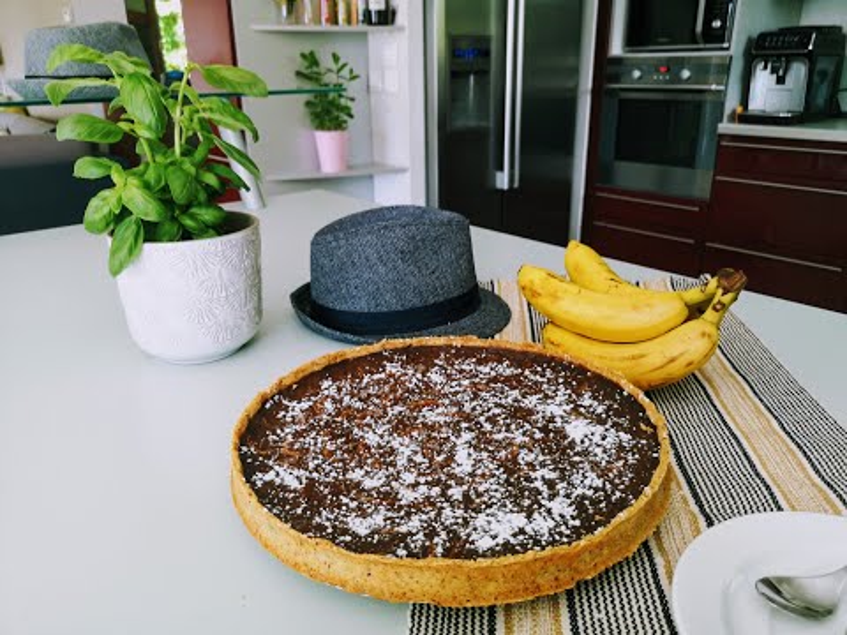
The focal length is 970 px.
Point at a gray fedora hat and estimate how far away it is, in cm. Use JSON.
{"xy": [396, 279], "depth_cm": 91.5}
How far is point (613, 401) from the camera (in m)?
0.756
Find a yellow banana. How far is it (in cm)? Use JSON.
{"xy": [657, 350], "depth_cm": 81.8}
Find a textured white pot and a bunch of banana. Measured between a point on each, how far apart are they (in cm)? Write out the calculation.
Textured white pot: pixel (196, 295), depth ≈ 88.0 cm
Bunch of banana: pixel (629, 318), depth ≈ 83.4 cm
Gap across the image ≈ 38.3 cm
Depth gap = 88.0 - 83.4 = 4.6 cm
Total distance = √(gap across the image² + depth gap²) = √(38.3² + 4.6²) = 38.6 cm
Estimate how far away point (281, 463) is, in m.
0.699
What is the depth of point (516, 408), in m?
0.759
